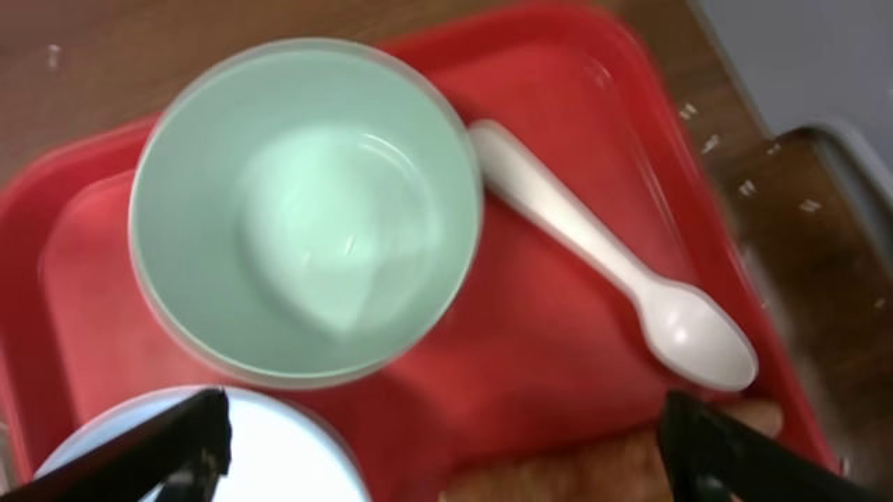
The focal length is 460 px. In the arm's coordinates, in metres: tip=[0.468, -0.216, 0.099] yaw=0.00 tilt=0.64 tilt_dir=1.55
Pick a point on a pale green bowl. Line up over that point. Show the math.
Pale green bowl: at (307, 211)
Where the gripper would land: (441, 372)
Offset right in the picture ~ -0.060 m
Offset up in the picture ~ 0.069 m
Picture right, in the arm's axes = (cos(yaw), sin(yaw)) = (cos(0.00), sin(0.00)) = (1.000, 0.000)
Picture up, in the arm's axes = (-sin(yaw), cos(yaw)) = (0.000, 1.000)
Move = offset right * picture right + offset up * picture up = -0.060 * (1.000, 0.000) + 0.069 * (0.000, 1.000) = (-0.060, 0.069) m
New position = tip + move = (0.468, -0.216) + (-0.060, 0.069) = (0.408, -0.147) m
Length of the move = sqrt((-0.060)**2 + 0.069**2) = 0.091 m
Lined up already (within 0.02 m)? 0.091 >= 0.02, so no
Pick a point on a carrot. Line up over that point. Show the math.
Carrot: at (614, 467)
Where the gripper would land: (441, 372)
Offset right in the picture ~ 0.064 m
Offset up in the picture ~ -0.031 m
Picture right, in the arm's axes = (cos(yaw), sin(yaw)) = (cos(0.00), sin(0.00)) = (1.000, 0.000)
Picture up, in the arm's axes = (-sin(yaw), cos(yaw)) = (0.000, 1.000)
Move = offset right * picture right + offset up * picture up = 0.064 * (1.000, 0.000) + (-0.031) * (0.000, 1.000) = (0.064, -0.031) m
New position = tip + move = (0.468, -0.216) + (0.064, -0.031) = (0.532, -0.247) m
Length of the move = sqrt(0.064**2 + (-0.031)**2) = 0.071 m
Lined up already (within 0.02 m)? 0.071 >= 0.02, so no
